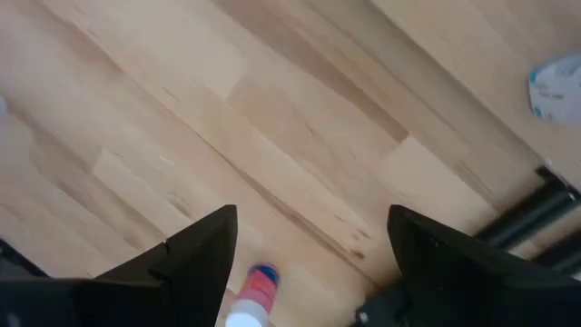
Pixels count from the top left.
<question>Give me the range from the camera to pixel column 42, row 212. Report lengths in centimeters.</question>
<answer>38.6cm</answer>
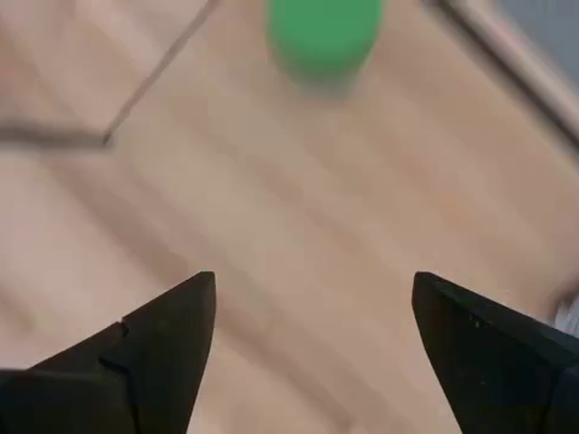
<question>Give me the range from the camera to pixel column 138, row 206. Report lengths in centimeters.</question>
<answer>31.5cm</answer>
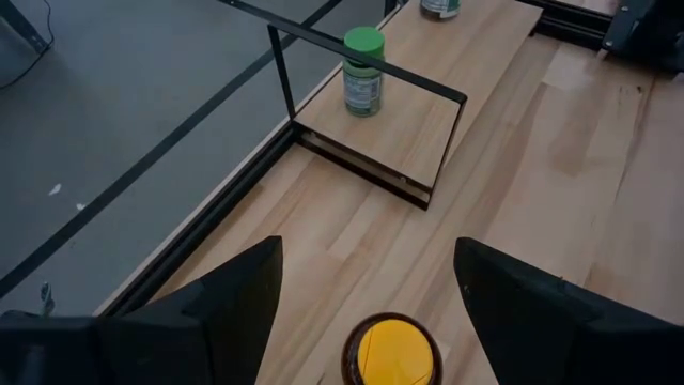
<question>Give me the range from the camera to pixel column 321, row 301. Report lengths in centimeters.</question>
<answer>36.9cm</answer>
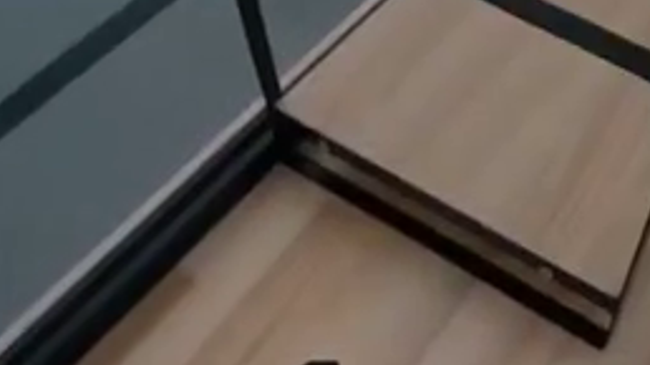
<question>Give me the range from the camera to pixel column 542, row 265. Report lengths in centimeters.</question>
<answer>35.6cm</answer>
